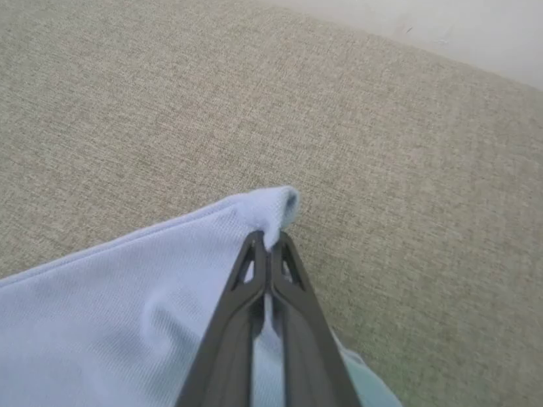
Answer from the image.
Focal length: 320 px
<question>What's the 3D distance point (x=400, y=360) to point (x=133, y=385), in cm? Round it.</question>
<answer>A straight line from point (x=400, y=360) to point (x=133, y=385) would be 10 cm long.</answer>
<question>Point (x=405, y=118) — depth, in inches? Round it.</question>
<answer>Point (x=405, y=118) is at a depth of 7 in.</answer>
